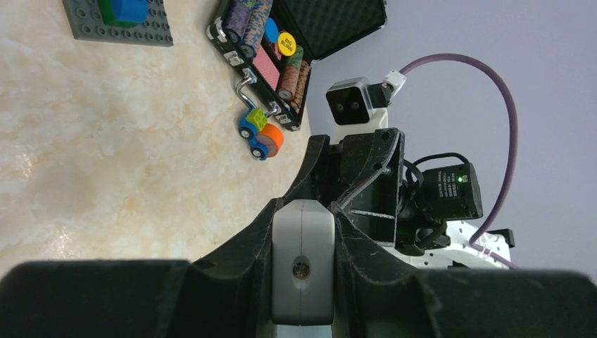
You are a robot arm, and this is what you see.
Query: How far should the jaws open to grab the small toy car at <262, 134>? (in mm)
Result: 56 millimetres
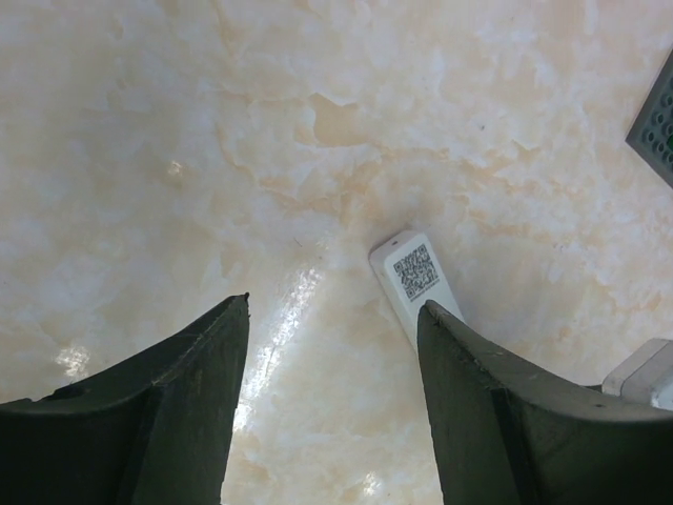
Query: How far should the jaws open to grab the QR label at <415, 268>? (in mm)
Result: 25 millimetres
